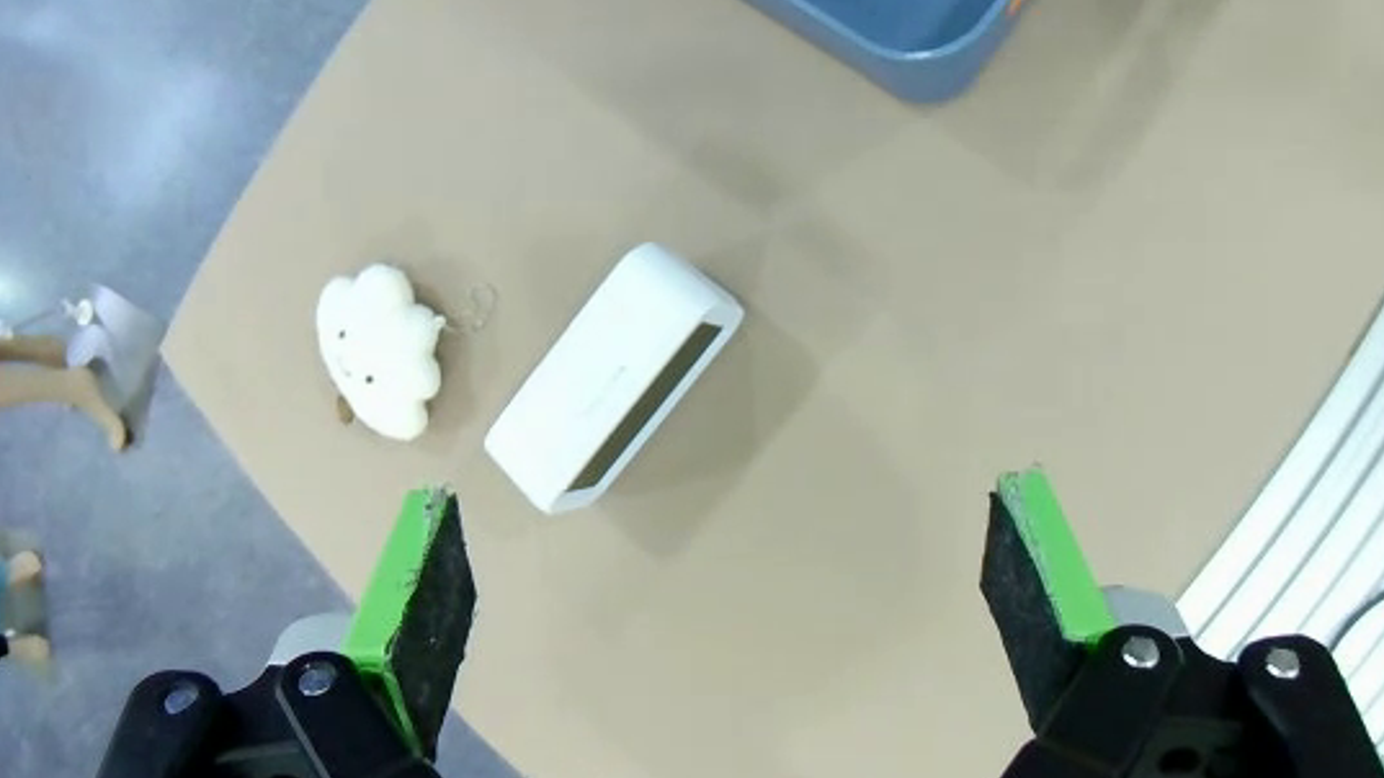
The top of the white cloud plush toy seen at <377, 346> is 42 mm above the table.
